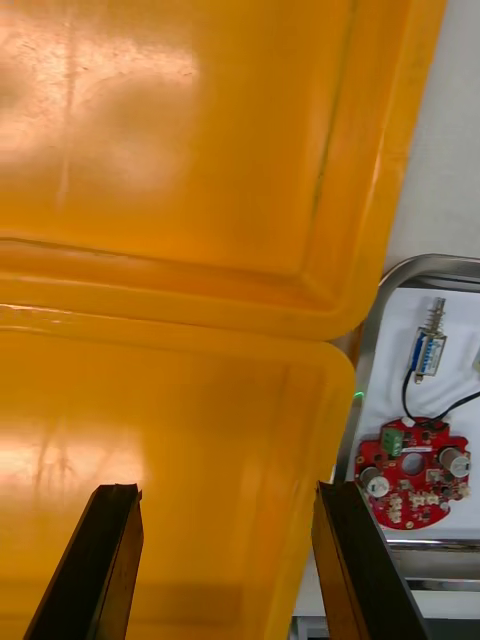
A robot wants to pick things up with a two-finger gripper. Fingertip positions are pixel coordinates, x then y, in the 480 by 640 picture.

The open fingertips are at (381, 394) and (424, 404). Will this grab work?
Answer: No

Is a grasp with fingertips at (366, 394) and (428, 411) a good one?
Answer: No

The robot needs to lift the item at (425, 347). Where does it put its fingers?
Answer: [[399, 341], [445, 350]]

